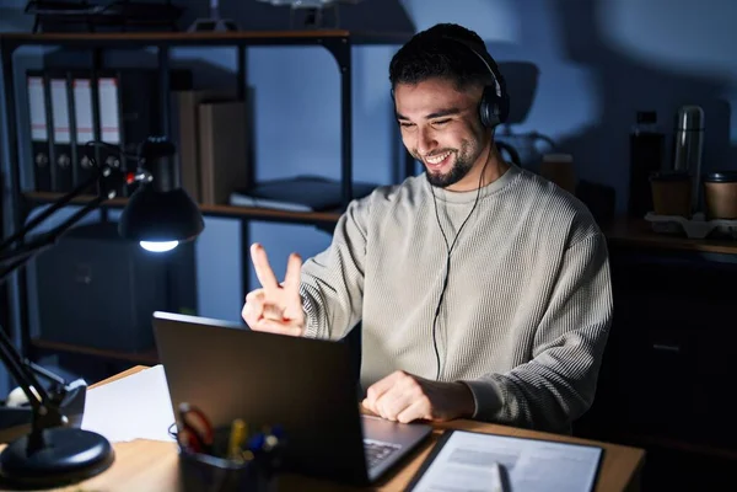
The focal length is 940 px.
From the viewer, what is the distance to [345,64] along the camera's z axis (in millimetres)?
2350

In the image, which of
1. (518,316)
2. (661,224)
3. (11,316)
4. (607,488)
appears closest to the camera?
(607,488)

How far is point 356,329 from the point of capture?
2596mm

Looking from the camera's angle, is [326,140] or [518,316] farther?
[326,140]

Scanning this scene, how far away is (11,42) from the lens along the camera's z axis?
8.92ft

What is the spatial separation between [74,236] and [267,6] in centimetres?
89

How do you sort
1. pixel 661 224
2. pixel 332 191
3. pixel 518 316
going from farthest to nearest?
1. pixel 332 191
2. pixel 661 224
3. pixel 518 316

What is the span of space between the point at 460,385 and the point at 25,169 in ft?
7.63

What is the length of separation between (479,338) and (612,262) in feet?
1.91

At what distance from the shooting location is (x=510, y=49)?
251 cm

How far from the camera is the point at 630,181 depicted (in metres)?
2.39

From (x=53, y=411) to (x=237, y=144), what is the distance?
64.3 inches

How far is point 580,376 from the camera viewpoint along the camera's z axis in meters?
1.59

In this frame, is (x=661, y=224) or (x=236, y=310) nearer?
(x=661, y=224)

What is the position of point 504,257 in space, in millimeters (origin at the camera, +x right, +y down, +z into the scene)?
(260, 22, 1792)

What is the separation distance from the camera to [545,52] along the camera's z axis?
248cm

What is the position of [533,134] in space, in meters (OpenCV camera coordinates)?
(0.44, -0.30, 2.52)

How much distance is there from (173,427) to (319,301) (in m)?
0.58

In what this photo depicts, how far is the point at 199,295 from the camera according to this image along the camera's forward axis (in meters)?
3.06

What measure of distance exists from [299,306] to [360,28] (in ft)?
4.40

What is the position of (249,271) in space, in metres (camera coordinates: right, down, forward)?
(-0.38, 0.08, 2.97)

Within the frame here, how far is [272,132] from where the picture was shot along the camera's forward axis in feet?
9.36
